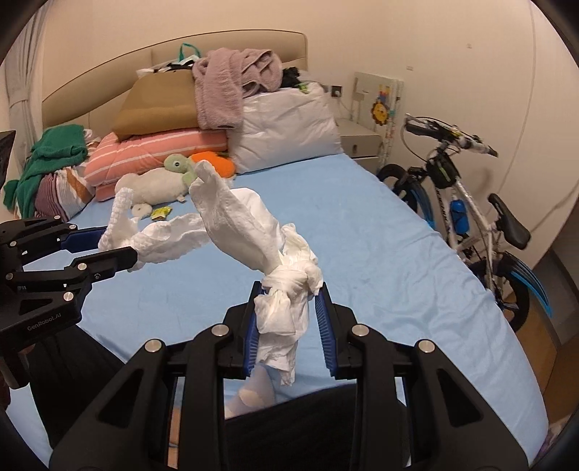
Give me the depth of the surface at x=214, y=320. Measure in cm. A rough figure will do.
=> Somewhere near 39 cm.
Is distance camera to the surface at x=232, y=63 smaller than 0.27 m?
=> No
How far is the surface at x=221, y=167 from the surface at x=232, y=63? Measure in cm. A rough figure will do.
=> approx 41 cm
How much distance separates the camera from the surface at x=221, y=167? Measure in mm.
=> The camera is 707 mm from the surface at x=221, y=167.
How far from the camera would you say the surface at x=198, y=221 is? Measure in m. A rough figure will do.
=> Somewhere near 0.16 m.
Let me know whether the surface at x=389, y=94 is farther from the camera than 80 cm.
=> Yes
